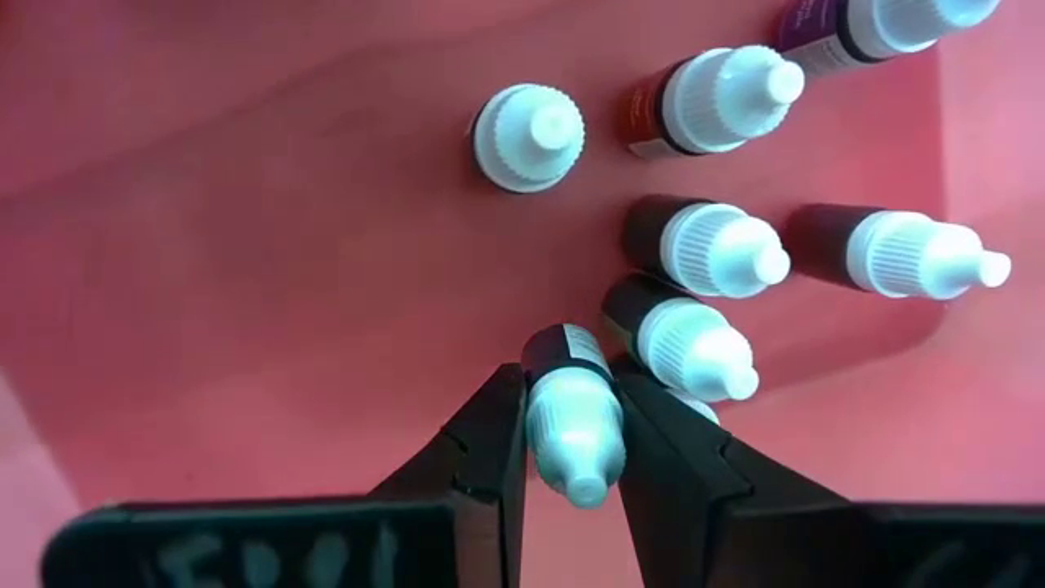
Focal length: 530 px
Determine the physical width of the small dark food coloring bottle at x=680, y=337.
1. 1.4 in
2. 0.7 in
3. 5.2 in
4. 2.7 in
2
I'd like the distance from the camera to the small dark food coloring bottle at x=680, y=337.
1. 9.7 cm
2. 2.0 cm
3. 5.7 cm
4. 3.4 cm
1
